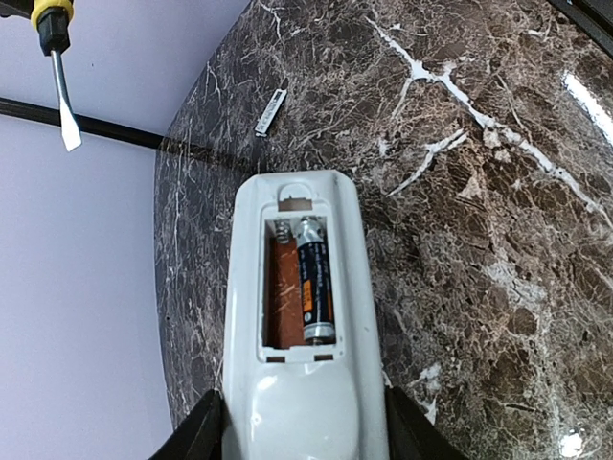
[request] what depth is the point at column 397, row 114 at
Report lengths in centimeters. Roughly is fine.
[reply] 23 centimeters.
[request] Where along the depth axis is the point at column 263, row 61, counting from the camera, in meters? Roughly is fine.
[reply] 0.40 meters.
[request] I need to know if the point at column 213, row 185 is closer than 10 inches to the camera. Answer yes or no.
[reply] No.
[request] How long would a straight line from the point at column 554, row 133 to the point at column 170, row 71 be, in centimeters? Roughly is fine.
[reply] 75 centimeters.
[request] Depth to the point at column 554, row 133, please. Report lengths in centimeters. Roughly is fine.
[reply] 14 centimeters.
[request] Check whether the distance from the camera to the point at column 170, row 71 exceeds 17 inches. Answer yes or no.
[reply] Yes.
